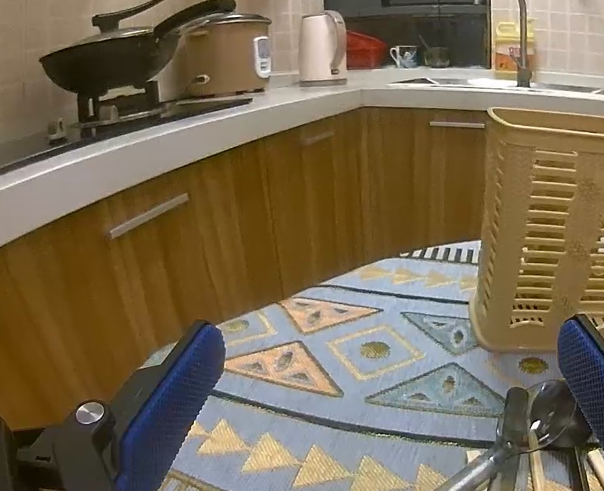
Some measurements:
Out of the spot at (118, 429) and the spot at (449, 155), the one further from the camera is the spot at (449, 155).
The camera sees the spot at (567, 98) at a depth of 822 millimeters.
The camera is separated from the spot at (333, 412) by 225 millimeters.
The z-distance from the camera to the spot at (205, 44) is 1085 millimeters.
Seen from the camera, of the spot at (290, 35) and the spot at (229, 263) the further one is the spot at (290, 35).
